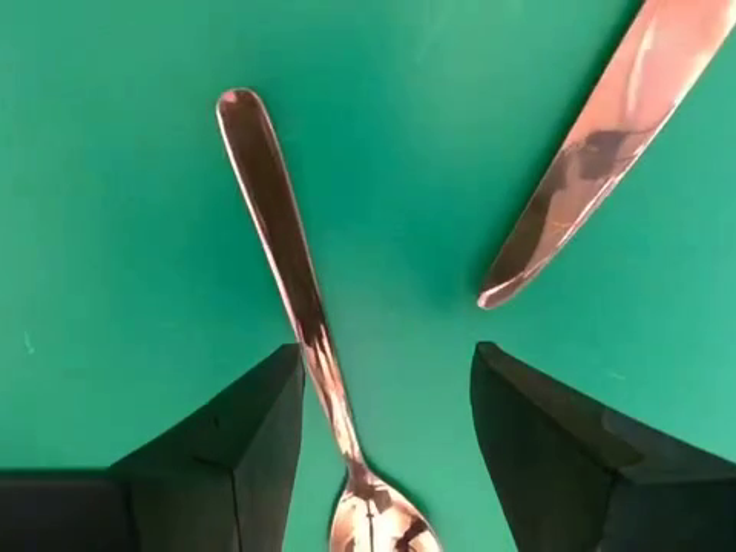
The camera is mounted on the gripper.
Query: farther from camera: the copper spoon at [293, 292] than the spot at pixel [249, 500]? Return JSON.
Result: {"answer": true}
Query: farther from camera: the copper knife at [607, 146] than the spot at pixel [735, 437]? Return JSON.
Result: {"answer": false}
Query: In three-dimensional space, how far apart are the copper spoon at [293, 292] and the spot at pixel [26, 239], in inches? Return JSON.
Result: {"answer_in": 2.4}
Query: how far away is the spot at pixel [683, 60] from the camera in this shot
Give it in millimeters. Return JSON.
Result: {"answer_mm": 108}
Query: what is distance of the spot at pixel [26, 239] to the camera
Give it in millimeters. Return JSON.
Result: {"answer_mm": 104}
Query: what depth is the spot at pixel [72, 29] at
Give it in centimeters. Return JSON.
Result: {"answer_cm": 9.1}
